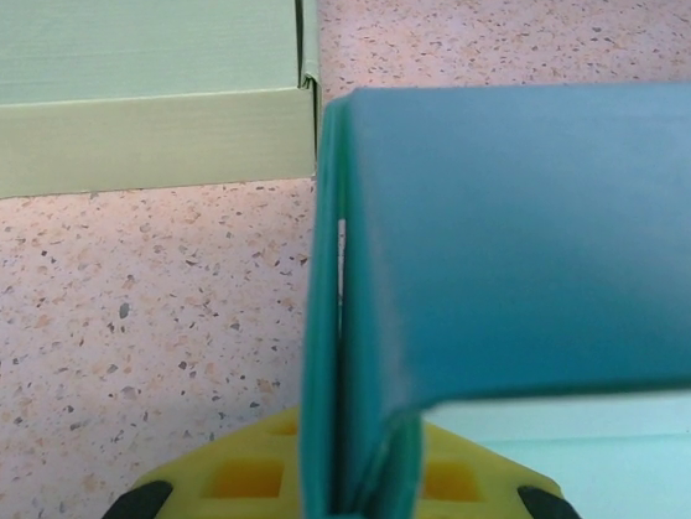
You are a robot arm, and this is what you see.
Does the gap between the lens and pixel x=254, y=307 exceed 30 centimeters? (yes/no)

No

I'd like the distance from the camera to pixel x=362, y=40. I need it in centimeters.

23.9 centimeters

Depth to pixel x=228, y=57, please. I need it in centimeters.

16.6 centimeters

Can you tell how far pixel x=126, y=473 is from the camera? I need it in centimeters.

13.1 centimeters

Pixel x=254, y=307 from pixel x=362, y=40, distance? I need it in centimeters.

15.3 centimeters

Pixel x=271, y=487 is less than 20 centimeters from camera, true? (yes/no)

Yes

